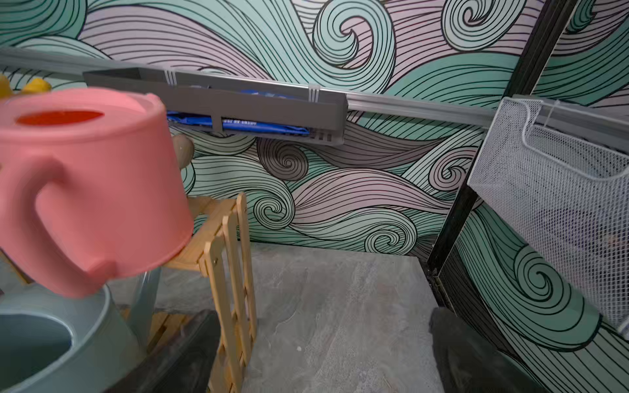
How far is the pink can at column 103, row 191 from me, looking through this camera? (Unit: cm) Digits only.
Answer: 14.1
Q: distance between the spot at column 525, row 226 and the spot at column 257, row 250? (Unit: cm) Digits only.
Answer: 53.8
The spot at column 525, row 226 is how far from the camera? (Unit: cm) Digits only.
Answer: 31.0
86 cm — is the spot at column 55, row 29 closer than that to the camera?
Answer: Yep.
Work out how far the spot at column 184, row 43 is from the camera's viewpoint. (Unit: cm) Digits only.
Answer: 43.3
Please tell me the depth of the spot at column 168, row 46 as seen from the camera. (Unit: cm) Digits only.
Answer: 43.6
